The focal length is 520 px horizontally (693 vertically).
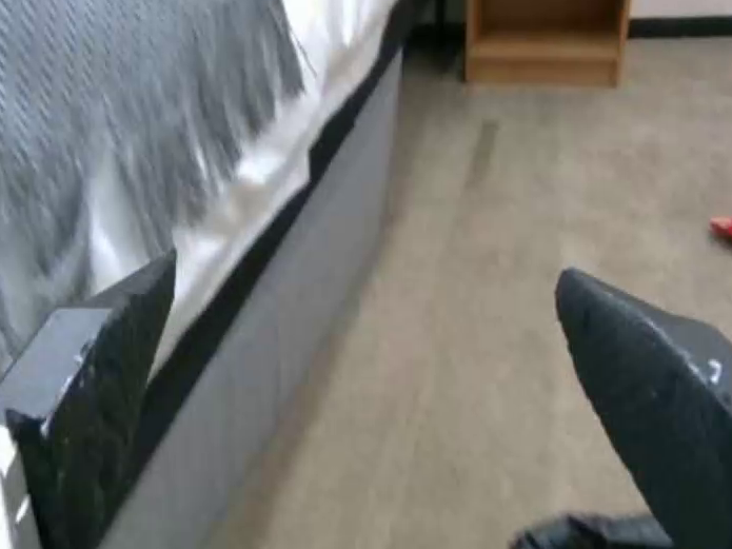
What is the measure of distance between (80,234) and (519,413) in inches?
23.31

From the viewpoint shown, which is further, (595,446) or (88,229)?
(595,446)

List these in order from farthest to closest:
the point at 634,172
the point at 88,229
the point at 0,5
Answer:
1. the point at 634,172
2. the point at 88,229
3. the point at 0,5

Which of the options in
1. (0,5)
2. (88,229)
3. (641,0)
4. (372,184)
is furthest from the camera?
(641,0)

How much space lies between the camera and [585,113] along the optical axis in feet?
4.315

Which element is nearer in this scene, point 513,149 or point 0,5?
point 0,5

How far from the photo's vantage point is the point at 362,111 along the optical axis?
0.952 meters

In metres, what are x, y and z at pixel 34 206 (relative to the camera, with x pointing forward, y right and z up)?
(0.246, -0.168, 0.026)

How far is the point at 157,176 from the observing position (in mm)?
332

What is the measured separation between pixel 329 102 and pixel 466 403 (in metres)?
0.359

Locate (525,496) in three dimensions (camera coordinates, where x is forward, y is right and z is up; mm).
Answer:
(626, 189, -199)

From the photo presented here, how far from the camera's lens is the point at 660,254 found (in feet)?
3.033

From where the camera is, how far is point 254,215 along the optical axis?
486mm

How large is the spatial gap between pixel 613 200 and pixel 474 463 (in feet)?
1.946

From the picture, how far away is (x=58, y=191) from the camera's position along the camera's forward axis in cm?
26.0

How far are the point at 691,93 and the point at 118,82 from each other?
1.440m

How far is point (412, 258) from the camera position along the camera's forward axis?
964 mm

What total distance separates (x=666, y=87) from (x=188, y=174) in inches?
54.53

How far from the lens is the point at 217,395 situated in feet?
1.794

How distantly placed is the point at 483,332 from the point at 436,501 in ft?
0.845

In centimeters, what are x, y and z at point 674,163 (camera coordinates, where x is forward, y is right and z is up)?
(112.0, 64.1, 17.3)

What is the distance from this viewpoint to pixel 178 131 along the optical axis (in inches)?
13.89
